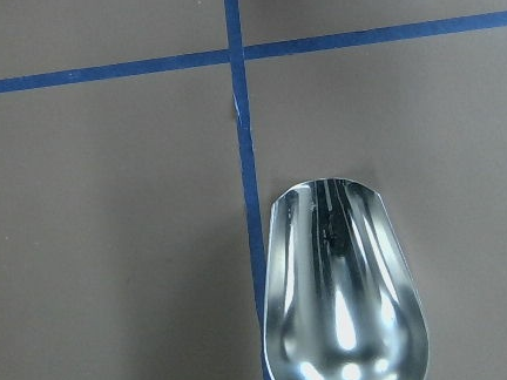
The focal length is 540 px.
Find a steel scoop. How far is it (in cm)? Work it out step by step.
Location: (345, 307)
Edges: (265, 290), (416, 290)
Size in pixels = 416 - 265 = 151 px
Real size ≈ 9.5 cm
Depth = focal length · real size / size in pixels = 540 · 9.5 / 151 = 34.0 cm
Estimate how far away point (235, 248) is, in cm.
37.6
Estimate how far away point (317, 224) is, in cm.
35.9
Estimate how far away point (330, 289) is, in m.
0.35
